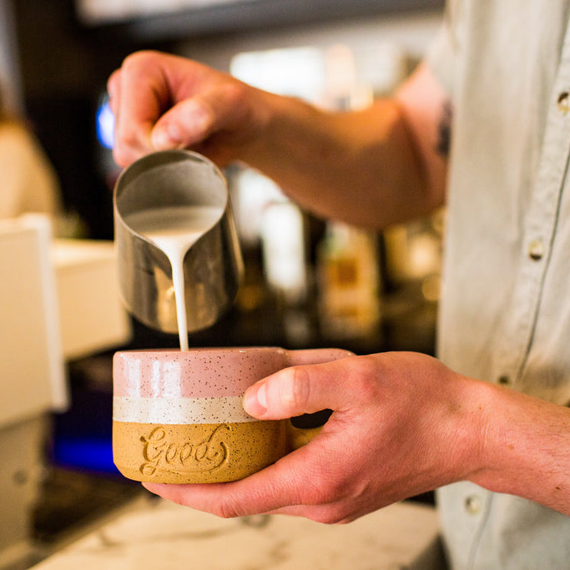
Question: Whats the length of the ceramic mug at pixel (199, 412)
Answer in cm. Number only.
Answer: 12.8

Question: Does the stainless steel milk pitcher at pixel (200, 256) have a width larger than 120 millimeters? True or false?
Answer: False

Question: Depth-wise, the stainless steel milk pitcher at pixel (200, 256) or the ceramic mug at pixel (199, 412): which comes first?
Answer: ceramic mug

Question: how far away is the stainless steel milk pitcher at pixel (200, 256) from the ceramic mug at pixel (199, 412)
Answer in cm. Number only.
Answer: 12.6

